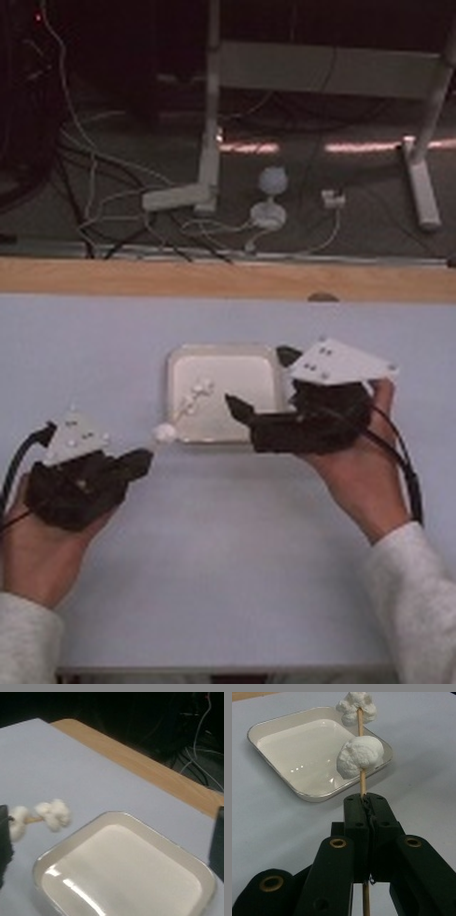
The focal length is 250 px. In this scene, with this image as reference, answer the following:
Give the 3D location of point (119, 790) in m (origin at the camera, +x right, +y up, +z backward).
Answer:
(0.011, 0.021, -0.396)

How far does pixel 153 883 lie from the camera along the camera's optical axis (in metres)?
0.28

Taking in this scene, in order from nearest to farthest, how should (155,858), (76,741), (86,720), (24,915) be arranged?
(24,915) < (155,858) < (76,741) < (86,720)

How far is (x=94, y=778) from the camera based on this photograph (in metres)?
0.41

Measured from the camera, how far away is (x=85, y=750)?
1.561 ft

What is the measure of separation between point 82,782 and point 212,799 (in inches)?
8.81

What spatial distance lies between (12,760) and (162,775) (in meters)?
0.27

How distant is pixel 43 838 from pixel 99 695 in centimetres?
135.3

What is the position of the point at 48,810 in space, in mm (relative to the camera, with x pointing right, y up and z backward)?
(-40, -4, -157)

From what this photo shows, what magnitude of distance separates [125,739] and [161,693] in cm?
33.4

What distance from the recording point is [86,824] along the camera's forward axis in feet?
1.00

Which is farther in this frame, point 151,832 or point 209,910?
point 151,832

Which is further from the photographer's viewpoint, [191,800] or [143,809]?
[191,800]

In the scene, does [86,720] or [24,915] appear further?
[86,720]

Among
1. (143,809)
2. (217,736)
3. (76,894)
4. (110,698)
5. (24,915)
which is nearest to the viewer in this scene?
(24,915)

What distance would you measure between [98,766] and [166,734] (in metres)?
1.24

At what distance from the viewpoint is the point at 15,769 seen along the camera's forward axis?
0.40 m

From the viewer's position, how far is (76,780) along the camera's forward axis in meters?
0.40

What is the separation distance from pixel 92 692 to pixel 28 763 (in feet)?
3.94

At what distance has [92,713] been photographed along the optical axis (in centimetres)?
154.6

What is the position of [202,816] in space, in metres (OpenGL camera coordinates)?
(0.128, -0.018, -0.378)

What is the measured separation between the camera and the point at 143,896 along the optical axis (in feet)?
0.86

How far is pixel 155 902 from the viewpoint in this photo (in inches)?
10.24
